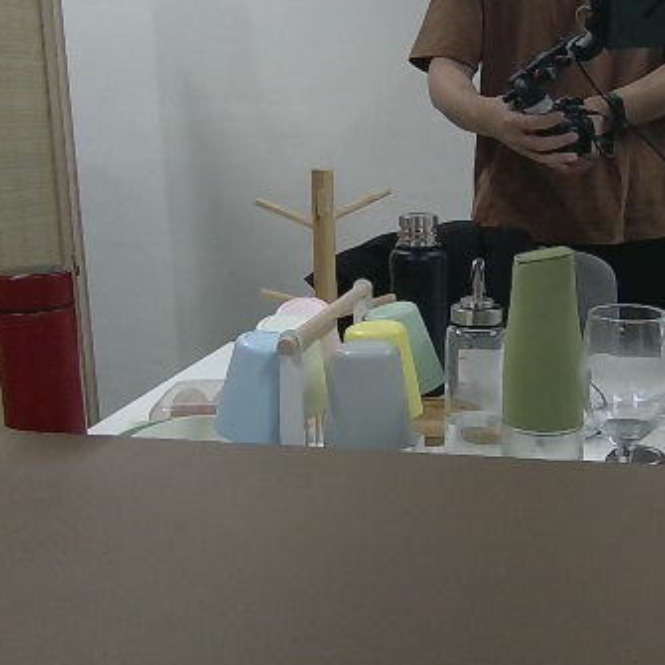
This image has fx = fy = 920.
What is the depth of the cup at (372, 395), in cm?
75.3
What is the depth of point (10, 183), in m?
1.718
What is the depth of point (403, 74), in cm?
254.9
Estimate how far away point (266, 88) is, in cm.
259.1
